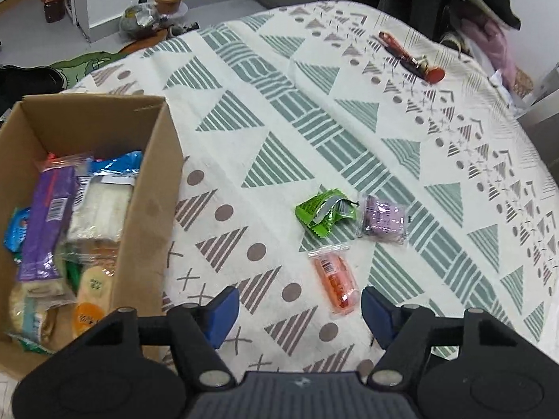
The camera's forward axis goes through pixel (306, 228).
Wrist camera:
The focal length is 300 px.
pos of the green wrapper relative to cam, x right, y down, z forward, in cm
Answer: 2.1, -0.7, 26.8
